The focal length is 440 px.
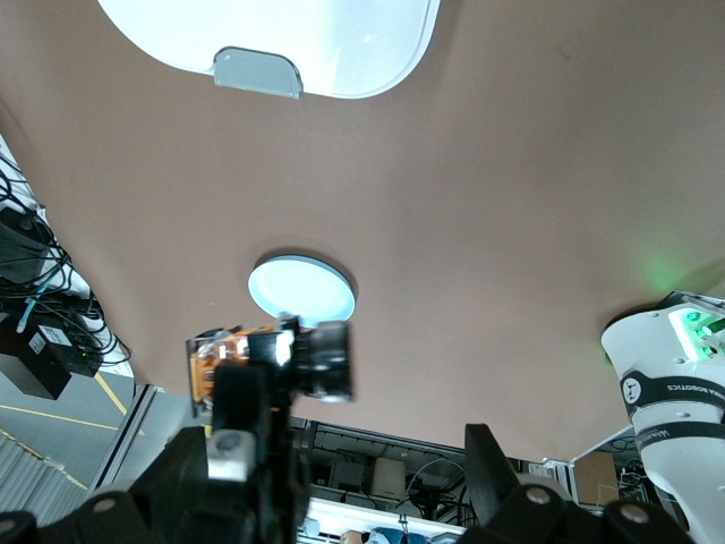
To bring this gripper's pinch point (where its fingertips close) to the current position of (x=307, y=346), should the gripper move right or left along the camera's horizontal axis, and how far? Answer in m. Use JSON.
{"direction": "left", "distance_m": 0.032}

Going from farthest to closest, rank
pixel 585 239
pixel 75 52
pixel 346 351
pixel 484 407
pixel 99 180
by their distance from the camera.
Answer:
pixel 484 407 → pixel 99 180 → pixel 585 239 → pixel 75 52 → pixel 346 351

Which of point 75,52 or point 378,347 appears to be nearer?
point 75,52

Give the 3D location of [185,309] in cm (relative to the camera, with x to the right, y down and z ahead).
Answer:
(-37.1, 7.5, 90.3)

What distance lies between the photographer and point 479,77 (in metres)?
0.461

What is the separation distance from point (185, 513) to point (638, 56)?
1.698ft

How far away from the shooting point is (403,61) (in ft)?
1.019

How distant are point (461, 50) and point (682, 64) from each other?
0.213 m

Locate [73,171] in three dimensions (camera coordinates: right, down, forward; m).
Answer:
(-0.437, -0.153, 0.649)

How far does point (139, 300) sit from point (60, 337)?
35.2 centimetres

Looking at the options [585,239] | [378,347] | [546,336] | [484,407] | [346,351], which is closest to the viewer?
[346,351]

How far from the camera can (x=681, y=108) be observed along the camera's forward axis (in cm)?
45.3

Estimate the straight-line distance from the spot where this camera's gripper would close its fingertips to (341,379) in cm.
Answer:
15.8

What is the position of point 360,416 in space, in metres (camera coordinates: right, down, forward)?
(-0.012, 0.388, 1.190)

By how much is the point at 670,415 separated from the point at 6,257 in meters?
1.166

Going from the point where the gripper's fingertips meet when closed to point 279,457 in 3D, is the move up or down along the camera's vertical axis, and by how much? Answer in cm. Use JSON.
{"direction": "down", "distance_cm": 6.1}

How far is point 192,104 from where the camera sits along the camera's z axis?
0.534m

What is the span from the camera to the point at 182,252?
759 millimetres

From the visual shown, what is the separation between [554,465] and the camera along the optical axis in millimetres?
1284

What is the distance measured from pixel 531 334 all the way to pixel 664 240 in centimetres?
27.8

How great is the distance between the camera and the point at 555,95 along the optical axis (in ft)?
1.518

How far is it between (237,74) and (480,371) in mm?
766

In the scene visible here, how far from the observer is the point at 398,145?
0.537 m

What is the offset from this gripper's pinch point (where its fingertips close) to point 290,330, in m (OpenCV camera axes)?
(-0.046, -0.017, 0.168)

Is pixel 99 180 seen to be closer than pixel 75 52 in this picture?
No

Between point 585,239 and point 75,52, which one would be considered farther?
point 585,239

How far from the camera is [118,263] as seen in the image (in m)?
0.813
